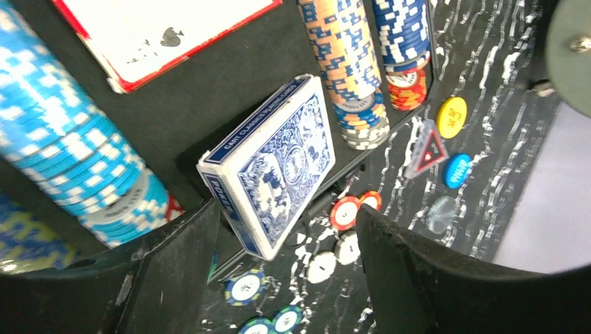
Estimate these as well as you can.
[request] Would you say the yellow button at <454, 108> is less than 22 cm from the gripper's fingertips? Reply YES or NO.
[reply] NO
[request] Is it a move to the right to line the TCP up with the blue button at <458, 166>? Reply YES or NO.
[reply] YES
[request] Along the direction of approach, how far does the blue button at <458, 166> lie ahead of the tips (centimetres)?
[reply] 18.4 cm
[request] Estimate how much forward motion is left before the fingertips draw even with the box at <263, 170>. [centimetres]
[reply] 1.0 cm
[request] Could you tell me how far to the left or right the box at <263, 170> is from the fingers (centimetres)?
[reply] 1.0 cm to the left
